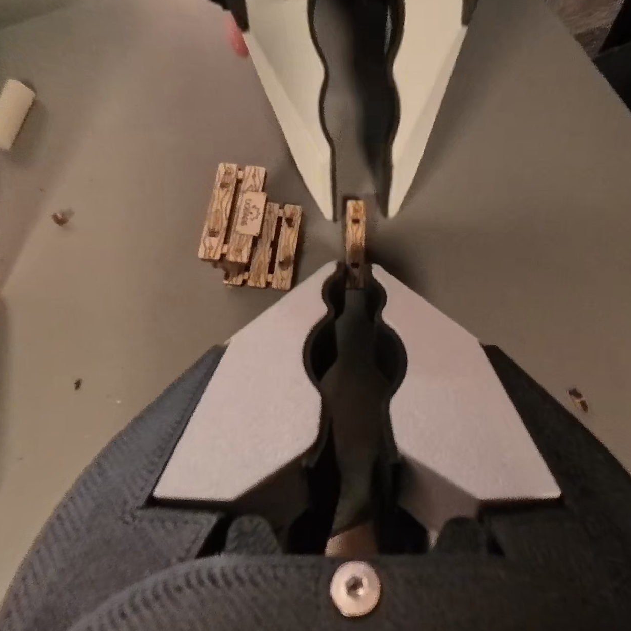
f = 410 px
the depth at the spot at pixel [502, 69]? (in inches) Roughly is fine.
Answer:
7 inches.
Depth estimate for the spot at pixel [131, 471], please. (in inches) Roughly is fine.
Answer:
3 inches.
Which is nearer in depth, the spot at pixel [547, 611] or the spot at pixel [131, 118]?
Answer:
The spot at pixel [547, 611].
